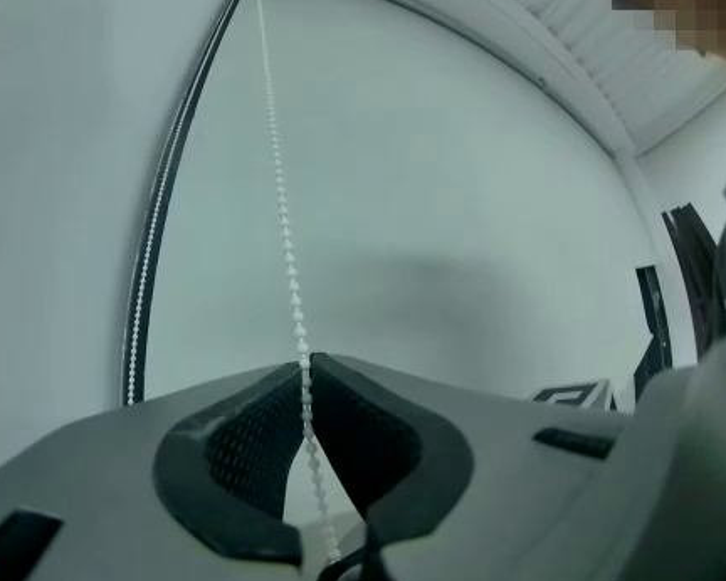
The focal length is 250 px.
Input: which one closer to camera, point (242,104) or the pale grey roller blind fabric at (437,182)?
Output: Point (242,104)
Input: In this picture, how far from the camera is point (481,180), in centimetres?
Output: 39.9 cm
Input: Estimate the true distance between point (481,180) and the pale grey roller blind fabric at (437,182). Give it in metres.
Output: 0.113 m
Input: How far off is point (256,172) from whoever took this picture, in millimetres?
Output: 228 mm
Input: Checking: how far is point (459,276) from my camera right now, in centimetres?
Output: 31.7 cm
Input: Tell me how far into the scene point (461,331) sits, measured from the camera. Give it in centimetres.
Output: 29.8 cm
